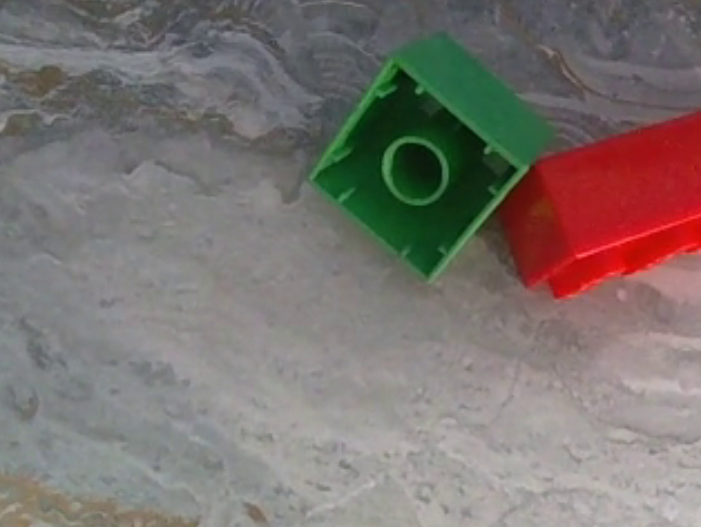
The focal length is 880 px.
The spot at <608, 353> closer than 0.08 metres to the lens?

No

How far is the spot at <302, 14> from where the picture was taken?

0.19 metres

